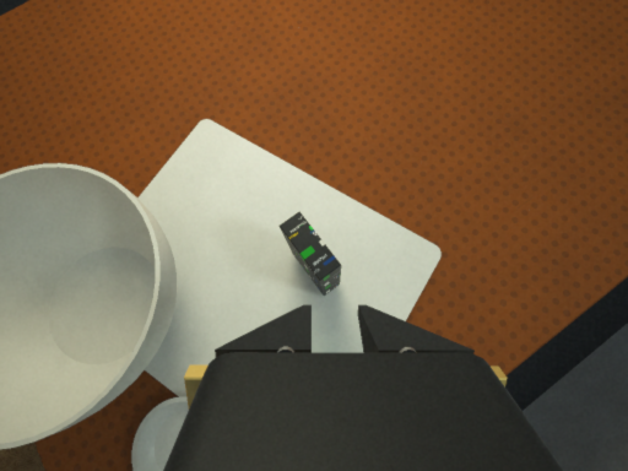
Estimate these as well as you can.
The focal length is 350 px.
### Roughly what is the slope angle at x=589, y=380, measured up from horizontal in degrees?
90

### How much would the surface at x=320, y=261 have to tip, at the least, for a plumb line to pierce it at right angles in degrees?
0

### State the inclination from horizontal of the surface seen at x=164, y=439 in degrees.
0

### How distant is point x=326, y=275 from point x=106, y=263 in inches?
10.5

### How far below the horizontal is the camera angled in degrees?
73

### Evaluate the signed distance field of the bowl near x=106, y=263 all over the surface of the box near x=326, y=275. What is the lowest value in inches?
3.8

